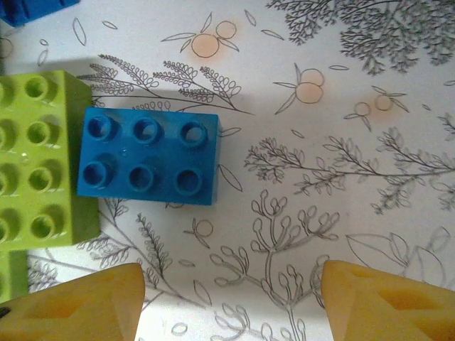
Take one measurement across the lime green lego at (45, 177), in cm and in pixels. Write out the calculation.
Physical span: about 6.1 cm
Edges: (39, 73), (50, 246)
Span in the image = sqrt((50 - 39)^2 + (246 - 73)^2) = 173 px
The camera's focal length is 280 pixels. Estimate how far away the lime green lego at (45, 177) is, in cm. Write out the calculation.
Depth = focal length * physical span / span in the image = 280 * 6.1 / 173 = 9.9 cm
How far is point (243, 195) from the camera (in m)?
0.11
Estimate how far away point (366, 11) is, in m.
0.12
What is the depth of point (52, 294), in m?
0.07
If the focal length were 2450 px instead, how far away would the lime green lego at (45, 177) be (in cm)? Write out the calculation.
Depth = focal length * physical span / span in the image = 2450 * 6.1 / 173 = 86.4 cm
